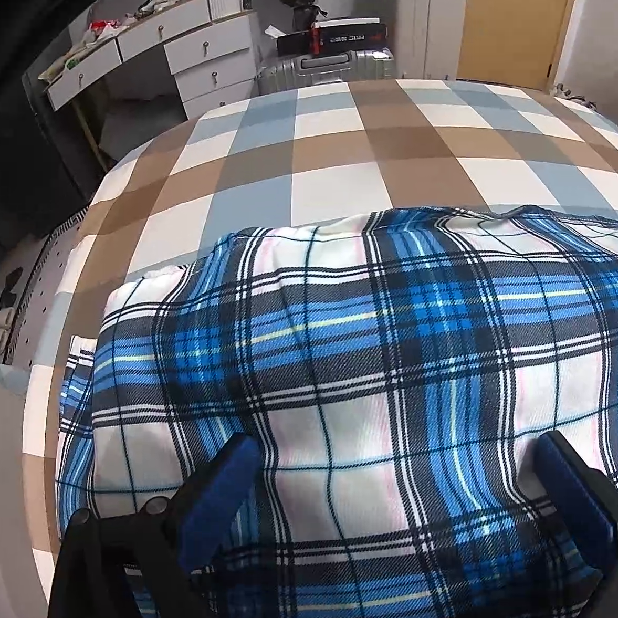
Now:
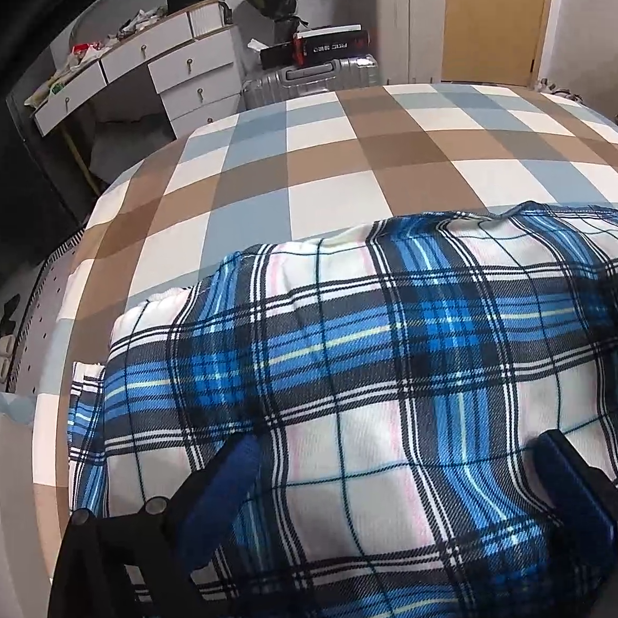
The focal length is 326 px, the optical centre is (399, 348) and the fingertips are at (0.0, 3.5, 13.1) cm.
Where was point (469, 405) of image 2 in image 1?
[462, 390]
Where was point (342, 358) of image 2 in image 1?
[325, 342]
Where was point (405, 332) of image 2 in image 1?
[392, 317]
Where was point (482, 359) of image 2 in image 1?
[477, 348]
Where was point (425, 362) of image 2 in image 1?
[415, 348]
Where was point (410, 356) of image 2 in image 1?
[399, 343]
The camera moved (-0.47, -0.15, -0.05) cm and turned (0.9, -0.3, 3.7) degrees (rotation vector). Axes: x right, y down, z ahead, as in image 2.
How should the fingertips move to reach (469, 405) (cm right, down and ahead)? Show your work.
Match in image 1: (462, 390)
Lens distortion: too large to triangulate
Depth by eye ≈ 11.4 cm
Right of the camera = (x - centre x) × depth / focal length = (469 - 399) × 11.4 / 326 = 2.4 cm
Down from the camera = (y - centre y) × depth / focal length = (405 - 348) × 11.4 / 326 = 2.0 cm
Offset = (right, down, depth) - fingertips = (2.4, 2.0, 11.4) - (0.0, 3.5, 13.1) = (2.4, -1.5, -1.7) cm
Between the fingers? no
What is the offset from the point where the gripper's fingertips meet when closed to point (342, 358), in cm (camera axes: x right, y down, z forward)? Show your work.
Match in image 1: (325, 342)
Lens distortion: small
Without the rotation = (325, 342) rotated by (-0.9, 0.3, -3.7) degrees = (327, 352)
Parallax in x = 327 - 342 = -15 px
Pixels from centre = 327 - 399 = -72 px
Depth = (focal length × move right - pixels from centre × move ahead) / parallax = (326 × (-0.47) - (-72) × (-0.05)) / (-15) = (-153.22 - 3.6) / (-15) = -156.82 / (-15) = 10.5 cm
Right of the camera = (x - centre x) × depth / focal length = (342 - 399) × 10.5 / 326 = -1.8 cm
Down from the camera = (y - centre y) × depth / focal length = (358 - 348) × 10.5 / 326 = 0.3 cm
Offset = (right, down, depth) - fingertips = (-1.8, 0.3, 10.5) - (0.0, 3.5, 13.1) = (-1.8, -3.2, -2.6) cm
Between the fingers? no
